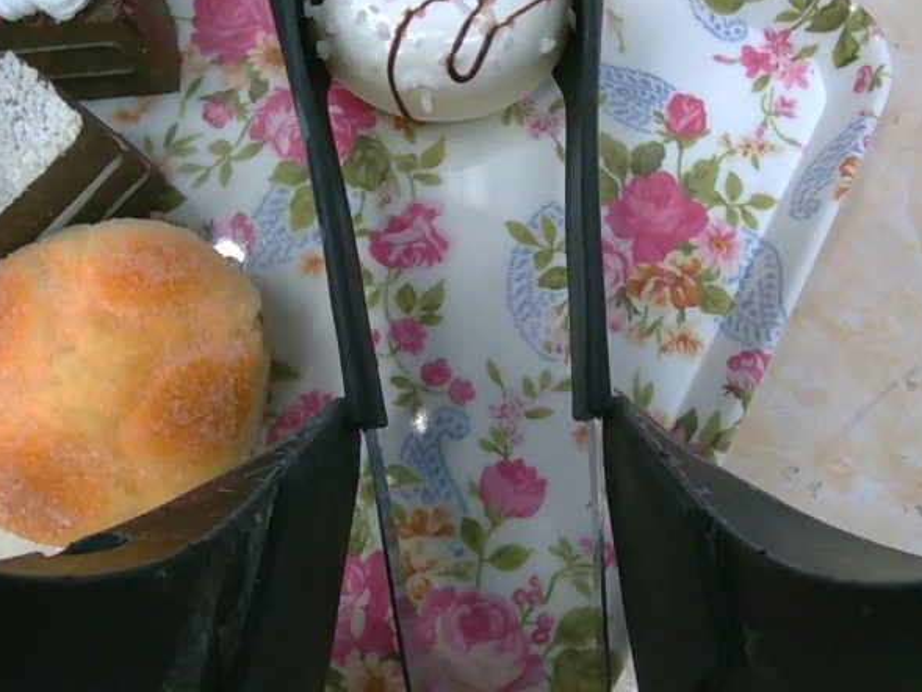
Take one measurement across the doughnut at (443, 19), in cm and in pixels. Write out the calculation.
Real size ≈ 5.7 cm
Opposite edges: (316, 31), (567, 31)
Apparent size = 567 − 316 = 251 px
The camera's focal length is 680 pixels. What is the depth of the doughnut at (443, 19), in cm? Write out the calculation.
Distance from the camera = focal length × real size ÷ apparent size = 680 × 5.7 ÷ 251 = 15.4 cm
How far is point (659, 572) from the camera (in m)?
0.10
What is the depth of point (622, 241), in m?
0.18
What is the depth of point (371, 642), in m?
0.15
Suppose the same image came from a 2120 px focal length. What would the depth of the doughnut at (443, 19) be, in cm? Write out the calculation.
Distance from the camera = focal length × real size ÷ apparent size = 2120 × 5.7 ÷ 251 = 48.1 cm
